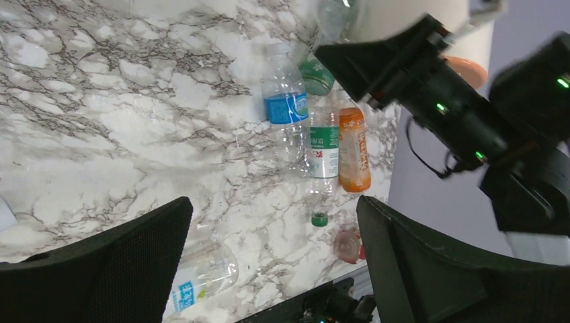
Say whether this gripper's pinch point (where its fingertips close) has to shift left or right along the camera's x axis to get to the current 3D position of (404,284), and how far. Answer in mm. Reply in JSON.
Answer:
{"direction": "right", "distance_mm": 45}

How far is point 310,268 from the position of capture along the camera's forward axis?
627mm

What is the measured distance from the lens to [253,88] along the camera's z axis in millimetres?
451

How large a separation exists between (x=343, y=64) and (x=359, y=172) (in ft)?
1.094

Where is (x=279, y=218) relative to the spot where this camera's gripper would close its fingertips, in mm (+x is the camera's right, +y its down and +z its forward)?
(-7, 79, 386)

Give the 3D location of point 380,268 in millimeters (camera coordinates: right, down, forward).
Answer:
(37, 41, 116)

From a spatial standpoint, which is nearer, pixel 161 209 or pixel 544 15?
pixel 161 209

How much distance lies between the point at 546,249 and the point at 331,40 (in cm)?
39.9

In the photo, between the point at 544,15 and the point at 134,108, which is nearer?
the point at 134,108

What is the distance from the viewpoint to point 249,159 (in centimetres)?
46.6

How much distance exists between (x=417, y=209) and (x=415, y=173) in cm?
10.4

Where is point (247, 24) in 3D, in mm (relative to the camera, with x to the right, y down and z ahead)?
(-60, -207, 427)

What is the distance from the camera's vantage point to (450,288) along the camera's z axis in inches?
2.68

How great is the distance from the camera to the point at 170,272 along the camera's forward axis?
122mm

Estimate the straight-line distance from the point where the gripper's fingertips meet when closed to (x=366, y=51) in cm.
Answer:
21.6

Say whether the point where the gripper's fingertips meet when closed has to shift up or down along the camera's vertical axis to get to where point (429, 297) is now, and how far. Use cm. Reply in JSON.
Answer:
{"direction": "down", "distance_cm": 1.7}

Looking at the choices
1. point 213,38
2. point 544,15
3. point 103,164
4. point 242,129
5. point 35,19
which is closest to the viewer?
point 35,19

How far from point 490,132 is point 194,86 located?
1.113ft

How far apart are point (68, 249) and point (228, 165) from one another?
0.356 metres

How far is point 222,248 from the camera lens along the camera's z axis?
396 millimetres

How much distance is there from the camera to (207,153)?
40.9cm

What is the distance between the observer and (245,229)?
1.566 feet

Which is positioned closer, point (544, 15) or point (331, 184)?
point (331, 184)

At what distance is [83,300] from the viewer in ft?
0.228

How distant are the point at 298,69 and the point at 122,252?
44.0cm

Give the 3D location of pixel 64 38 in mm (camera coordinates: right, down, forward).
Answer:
(-216, -123, 279)

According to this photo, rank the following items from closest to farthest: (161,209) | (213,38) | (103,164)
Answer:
(161,209), (103,164), (213,38)
